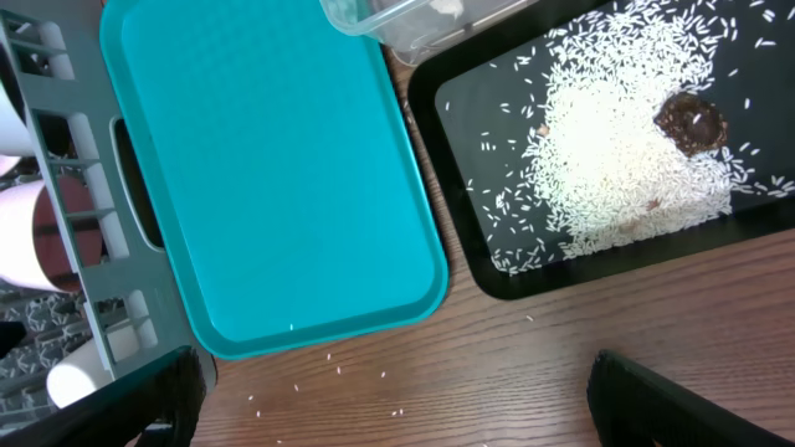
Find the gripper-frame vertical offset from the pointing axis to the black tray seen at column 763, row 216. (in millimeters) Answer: 31 millimeters down
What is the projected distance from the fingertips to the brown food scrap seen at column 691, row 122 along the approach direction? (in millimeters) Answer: 184 millimeters
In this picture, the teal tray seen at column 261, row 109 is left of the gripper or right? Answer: left
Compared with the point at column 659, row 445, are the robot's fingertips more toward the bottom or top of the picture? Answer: top
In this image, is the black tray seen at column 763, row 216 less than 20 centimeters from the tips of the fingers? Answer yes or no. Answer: no
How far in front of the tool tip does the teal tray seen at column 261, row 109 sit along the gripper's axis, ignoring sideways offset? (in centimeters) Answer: 33.0 centimeters
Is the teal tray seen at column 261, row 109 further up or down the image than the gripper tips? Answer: up
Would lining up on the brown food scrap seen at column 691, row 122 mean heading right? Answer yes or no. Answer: yes
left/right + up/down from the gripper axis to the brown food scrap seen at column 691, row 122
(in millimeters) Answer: 186 millimeters right, 24 millimeters up
